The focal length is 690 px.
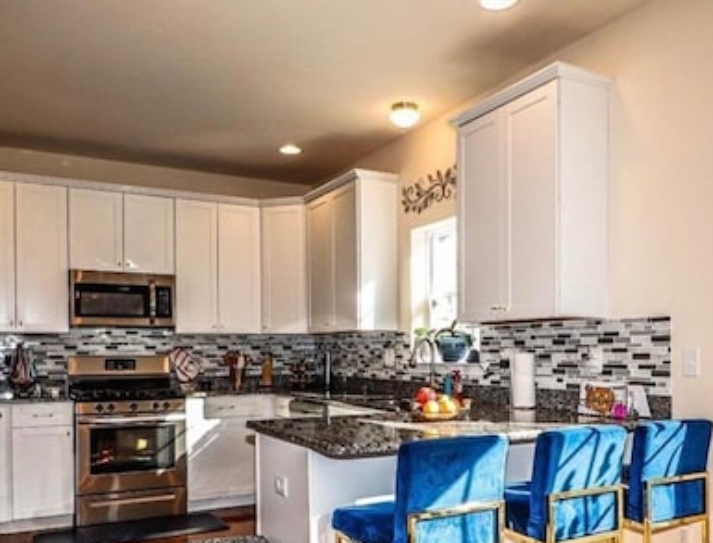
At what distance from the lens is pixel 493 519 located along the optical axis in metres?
2.16

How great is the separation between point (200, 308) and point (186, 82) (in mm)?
2089

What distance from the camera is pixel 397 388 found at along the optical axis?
196 inches

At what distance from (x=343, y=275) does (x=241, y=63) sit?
5.98 ft

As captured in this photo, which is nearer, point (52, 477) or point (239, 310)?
point (52, 477)

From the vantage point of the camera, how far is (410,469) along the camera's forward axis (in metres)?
2.01

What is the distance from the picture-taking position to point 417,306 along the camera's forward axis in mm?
4782

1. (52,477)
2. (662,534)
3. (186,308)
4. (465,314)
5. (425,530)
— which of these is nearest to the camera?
(425,530)

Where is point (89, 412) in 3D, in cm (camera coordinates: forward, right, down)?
(478, -183, 98)

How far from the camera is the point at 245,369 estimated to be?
614cm

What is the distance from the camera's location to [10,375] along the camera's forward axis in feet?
17.1

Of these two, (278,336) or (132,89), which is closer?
(132,89)

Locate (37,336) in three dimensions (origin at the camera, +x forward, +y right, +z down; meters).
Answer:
(5.39, -2.43, 0.51)

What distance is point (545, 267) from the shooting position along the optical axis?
3.20 m

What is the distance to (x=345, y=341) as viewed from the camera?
588cm

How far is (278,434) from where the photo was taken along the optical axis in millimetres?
2592

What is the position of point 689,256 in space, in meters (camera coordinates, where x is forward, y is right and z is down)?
(2.84, 1.40, -0.06)

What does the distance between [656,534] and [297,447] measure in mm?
1617

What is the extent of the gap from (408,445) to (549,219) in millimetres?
1587

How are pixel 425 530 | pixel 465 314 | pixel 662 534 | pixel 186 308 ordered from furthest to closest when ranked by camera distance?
1. pixel 186 308
2. pixel 465 314
3. pixel 662 534
4. pixel 425 530

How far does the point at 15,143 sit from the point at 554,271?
417cm

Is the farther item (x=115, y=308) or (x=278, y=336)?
(x=278, y=336)

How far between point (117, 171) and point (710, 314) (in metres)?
4.73
